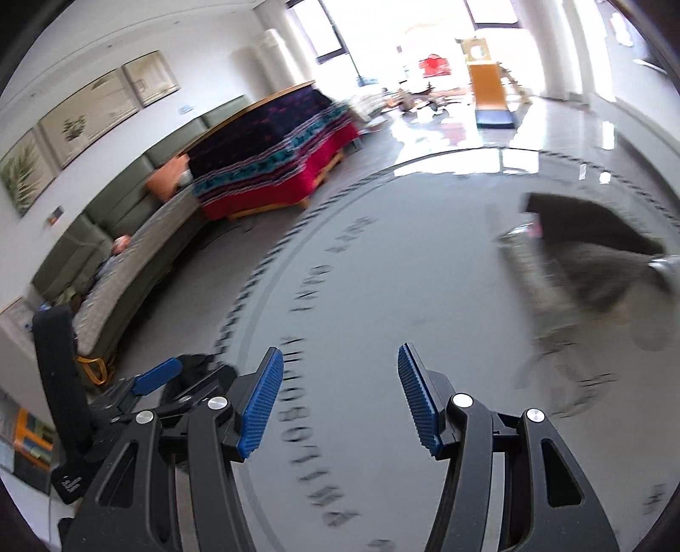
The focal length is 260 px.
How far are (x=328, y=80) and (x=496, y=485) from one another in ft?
13.709

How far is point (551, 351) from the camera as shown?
0.551 feet

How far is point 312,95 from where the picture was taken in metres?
1.356

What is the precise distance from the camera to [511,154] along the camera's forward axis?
38.0 cm

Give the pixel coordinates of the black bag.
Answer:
[195,361]

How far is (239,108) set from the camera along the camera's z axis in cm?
238.1

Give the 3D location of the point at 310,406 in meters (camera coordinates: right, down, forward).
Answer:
(-0.029, 0.112, 0.224)

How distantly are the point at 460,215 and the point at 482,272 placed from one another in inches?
4.31

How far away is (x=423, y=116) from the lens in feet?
6.890

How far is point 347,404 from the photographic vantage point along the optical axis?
0.214m

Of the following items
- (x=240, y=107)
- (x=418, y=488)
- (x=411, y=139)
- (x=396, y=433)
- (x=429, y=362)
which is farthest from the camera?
(x=240, y=107)

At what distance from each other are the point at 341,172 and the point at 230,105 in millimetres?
1970

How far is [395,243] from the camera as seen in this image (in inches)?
13.01

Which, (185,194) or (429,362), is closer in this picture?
(429,362)

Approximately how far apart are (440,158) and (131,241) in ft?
6.102

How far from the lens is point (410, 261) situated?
0.300 meters

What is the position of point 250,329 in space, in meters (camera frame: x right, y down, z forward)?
(-0.117, 0.055, 0.320)

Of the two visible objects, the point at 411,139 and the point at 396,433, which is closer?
the point at 396,433

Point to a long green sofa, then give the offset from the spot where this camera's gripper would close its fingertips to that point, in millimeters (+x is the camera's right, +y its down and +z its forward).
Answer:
[142,232], offset (-1327, -397, 1216)
